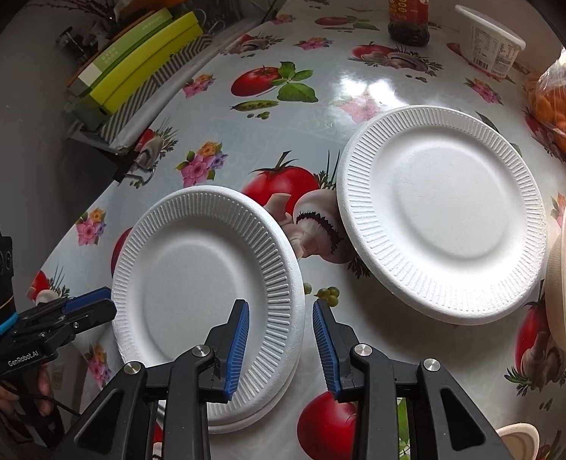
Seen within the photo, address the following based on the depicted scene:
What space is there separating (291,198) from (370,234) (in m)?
0.066

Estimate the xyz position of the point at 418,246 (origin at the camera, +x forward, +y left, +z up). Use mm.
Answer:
(133, -88, -9)

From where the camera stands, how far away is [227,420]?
0.108m

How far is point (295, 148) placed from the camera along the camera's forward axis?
189mm

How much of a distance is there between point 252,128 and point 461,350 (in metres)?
0.254

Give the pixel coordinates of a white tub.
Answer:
(488, 38)

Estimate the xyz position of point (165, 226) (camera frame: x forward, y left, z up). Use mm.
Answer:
(170, 94, 4)

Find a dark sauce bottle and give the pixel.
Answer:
[408,16]

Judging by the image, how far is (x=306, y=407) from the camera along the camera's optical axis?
4.53 inches

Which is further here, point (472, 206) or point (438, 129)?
point (438, 129)

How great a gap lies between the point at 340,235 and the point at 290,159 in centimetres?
7.7

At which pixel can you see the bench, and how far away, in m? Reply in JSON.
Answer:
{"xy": [240, 148], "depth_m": 0.206}

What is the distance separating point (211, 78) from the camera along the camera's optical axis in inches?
11.32

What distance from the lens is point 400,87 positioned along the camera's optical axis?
0.625 feet

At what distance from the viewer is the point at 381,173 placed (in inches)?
6.21

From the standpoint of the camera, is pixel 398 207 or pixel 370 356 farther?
pixel 398 207

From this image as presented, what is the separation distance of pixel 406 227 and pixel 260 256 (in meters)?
0.099

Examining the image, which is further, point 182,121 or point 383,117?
point 182,121

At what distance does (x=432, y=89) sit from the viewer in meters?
0.181

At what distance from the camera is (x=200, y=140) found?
0.754 feet
